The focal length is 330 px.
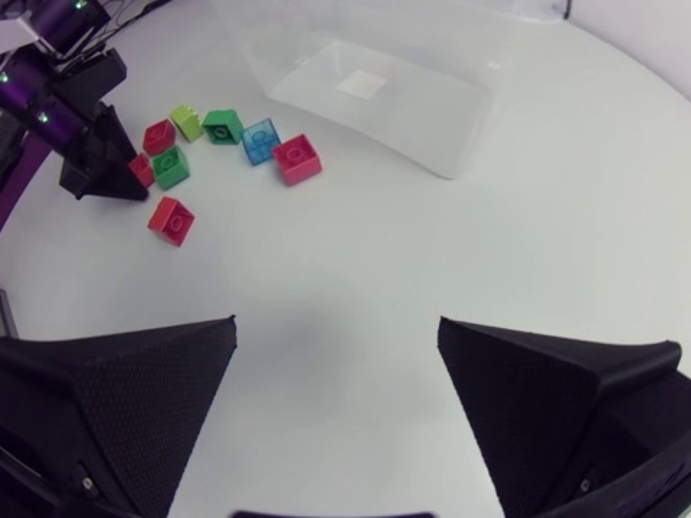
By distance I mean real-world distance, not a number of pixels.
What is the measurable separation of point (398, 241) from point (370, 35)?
0.150 meters

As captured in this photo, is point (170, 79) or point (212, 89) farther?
point (170, 79)

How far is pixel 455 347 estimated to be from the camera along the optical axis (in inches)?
3.62

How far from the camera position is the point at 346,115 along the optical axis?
27.9cm

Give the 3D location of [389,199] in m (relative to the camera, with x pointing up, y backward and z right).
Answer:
(0.047, -0.255, 0.035)

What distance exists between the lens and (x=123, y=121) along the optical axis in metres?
0.355

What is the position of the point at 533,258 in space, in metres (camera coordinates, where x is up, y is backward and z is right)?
(-0.001, -0.222, 0.144)

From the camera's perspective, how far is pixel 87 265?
0.888ft

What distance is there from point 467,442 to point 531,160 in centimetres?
23.9

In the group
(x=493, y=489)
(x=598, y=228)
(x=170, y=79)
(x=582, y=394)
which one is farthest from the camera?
(x=170, y=79)

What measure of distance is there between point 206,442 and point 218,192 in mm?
213

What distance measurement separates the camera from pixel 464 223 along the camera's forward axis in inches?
9.44

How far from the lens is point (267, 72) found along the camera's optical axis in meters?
0.280

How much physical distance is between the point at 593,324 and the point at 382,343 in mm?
168

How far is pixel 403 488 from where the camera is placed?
175 millimetres

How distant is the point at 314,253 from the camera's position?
0.245m

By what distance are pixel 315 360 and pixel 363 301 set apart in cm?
5.3

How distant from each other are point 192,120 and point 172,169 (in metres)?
0.063

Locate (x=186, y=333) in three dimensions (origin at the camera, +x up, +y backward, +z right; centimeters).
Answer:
(-1.9, -7.3, -3.9)

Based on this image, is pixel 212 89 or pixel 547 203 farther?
pixel 212 89

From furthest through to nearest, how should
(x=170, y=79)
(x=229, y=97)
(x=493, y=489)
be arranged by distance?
1. (x=170, y=79)
2. (x=229, y=97)
3. (x=493, y=489)

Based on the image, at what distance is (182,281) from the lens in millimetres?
250
